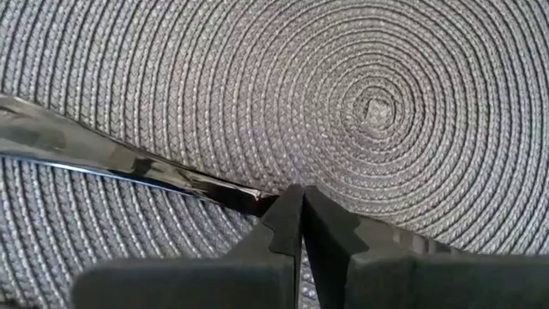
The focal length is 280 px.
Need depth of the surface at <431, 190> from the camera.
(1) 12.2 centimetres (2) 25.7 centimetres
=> (1)
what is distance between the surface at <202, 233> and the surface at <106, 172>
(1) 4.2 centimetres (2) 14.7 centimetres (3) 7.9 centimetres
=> (1)
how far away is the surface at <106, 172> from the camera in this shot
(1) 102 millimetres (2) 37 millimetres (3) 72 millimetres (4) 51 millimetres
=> (1)
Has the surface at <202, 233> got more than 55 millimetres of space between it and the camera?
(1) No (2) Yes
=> (2)
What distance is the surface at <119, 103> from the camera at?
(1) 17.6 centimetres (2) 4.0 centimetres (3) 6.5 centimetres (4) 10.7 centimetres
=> (4)
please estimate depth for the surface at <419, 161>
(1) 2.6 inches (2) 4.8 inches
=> (2)
